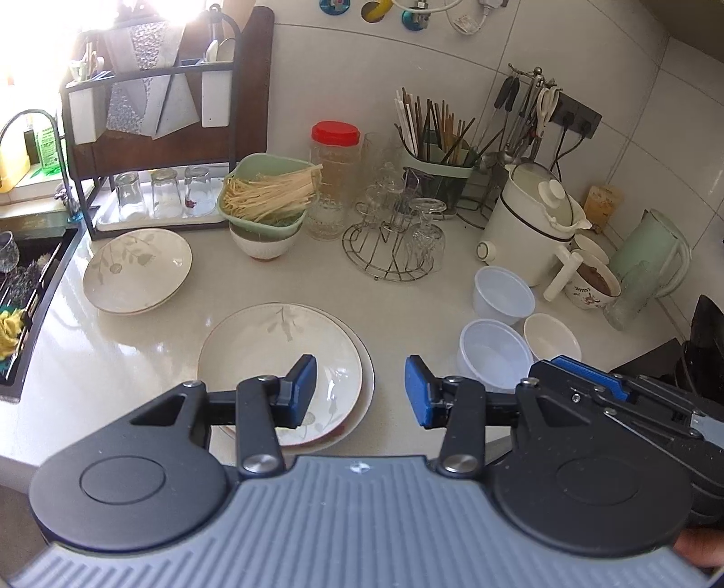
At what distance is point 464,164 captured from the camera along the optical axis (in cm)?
65.5

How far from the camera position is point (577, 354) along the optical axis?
1.487 ft

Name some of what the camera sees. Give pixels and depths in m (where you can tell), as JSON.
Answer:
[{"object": "sink", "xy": [27, 290]}, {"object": "flowered cup", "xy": [591, 283]}, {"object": "red-lidded jar", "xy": [335, 177], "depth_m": 0.551}, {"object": "white ceramic bowl", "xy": [550, 339], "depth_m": 0.505}, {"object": "white desk", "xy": [145, 344], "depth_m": 0.370}, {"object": "green strainer", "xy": [267, 195], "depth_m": 0.453}]

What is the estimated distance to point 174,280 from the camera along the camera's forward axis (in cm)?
44.5

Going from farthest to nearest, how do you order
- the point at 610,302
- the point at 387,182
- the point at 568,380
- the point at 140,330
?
1. the point at 610,302
2. the point at 387,182
3. the point at 140,330
4. the point at 568,380

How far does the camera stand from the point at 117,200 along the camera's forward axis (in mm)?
490

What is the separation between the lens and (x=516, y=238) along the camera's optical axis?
1.854 feet

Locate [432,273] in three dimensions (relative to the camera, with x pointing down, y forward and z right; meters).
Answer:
(-0.018, 0.592, 0.127)

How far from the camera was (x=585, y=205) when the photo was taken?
0.909 meters

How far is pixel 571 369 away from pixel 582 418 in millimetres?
130

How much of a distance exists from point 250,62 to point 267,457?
23.32 inches

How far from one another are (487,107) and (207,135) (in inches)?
23.22

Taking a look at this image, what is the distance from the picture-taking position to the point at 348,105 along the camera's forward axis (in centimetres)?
60.3

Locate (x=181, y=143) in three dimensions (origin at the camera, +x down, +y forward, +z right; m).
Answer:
(-0.242, 0.490, -0.311)

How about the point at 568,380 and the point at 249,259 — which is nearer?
the point at 568,380

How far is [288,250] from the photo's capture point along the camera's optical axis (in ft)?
1.825

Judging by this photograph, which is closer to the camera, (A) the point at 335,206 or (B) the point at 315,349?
(B) the point at 315,349

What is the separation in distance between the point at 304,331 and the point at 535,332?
0.371 metres
